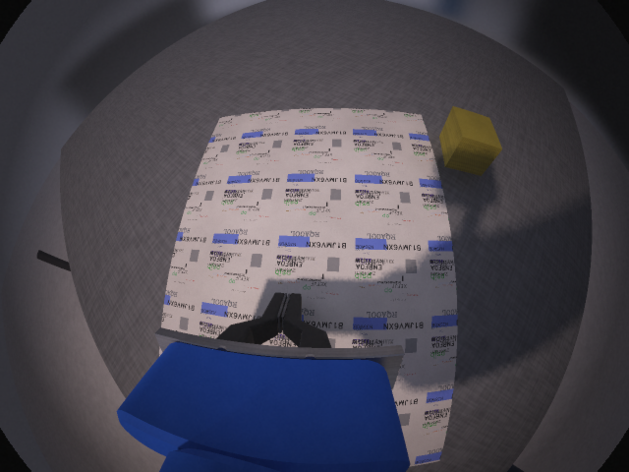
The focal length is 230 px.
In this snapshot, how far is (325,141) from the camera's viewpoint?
0.600 feet

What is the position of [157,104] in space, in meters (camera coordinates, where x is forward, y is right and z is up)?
(0.250, -0.238, 0.199)

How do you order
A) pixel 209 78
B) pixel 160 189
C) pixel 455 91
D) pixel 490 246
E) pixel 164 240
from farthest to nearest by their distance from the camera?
pixel 209 78
pixel 455 91
pixel 160 189
pixel 164 240
pixel 490 246

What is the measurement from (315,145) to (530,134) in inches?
10.99

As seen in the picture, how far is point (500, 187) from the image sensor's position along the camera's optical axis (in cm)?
15.5

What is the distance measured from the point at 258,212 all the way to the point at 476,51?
50.5 centimetres

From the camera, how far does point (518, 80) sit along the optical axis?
0.23m

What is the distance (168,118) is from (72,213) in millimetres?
204

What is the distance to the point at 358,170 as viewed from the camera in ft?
0.56

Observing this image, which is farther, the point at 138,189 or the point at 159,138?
the point at 159,138

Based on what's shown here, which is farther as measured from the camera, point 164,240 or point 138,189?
point 138,189

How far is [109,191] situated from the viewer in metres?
0.20

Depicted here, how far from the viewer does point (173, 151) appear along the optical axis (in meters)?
0.20

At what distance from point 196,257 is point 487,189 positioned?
244 millimetres

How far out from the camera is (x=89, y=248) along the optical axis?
0.560 ft

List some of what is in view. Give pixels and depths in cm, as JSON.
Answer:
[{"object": "block", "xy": [469, 142], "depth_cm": 13.2}]

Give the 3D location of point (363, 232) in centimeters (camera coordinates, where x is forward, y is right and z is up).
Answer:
(15.1, 3.3, 0.2)

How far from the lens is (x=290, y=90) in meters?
0.22
